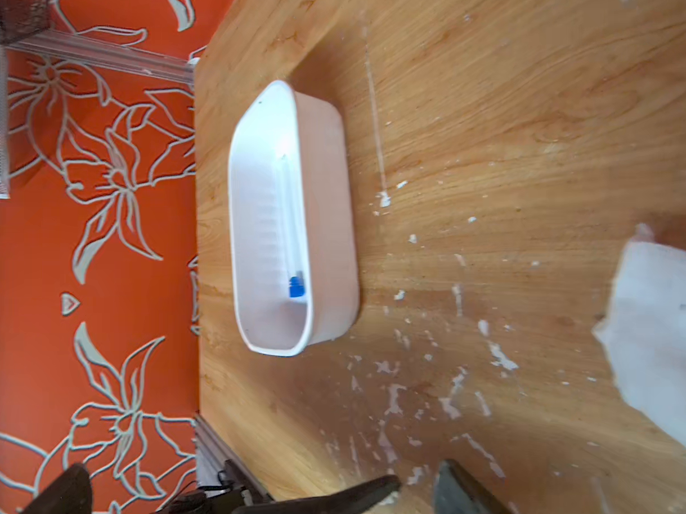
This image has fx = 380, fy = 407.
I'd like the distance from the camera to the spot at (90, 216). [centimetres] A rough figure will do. about 70 cm
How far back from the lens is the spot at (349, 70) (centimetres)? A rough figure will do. about 38 cm
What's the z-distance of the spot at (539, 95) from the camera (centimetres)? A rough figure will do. about 25 cm
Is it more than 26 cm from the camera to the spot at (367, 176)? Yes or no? yes
